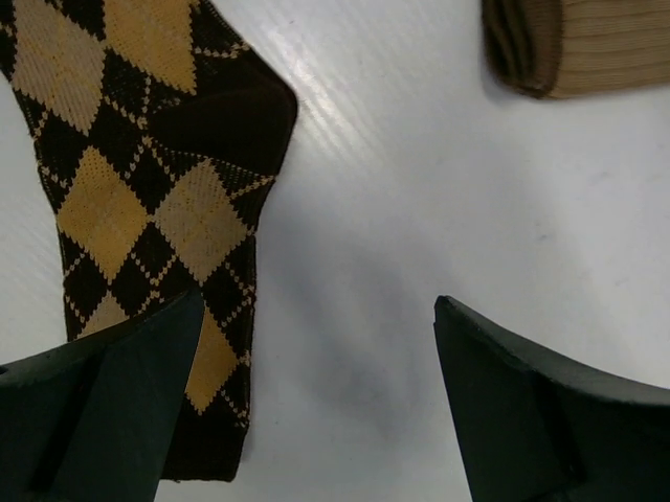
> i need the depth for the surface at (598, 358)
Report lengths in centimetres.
Approx. 21.5 cm.
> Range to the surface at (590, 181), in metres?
Approx. 0.194 m.
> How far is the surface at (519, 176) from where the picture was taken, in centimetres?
Approx. 18.9 cm.
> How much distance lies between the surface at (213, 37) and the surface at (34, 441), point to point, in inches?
Approx. 5.7 in.
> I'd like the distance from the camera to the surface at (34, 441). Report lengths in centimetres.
Approx. 6.7 cm.
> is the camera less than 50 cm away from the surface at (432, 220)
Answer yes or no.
Yes.
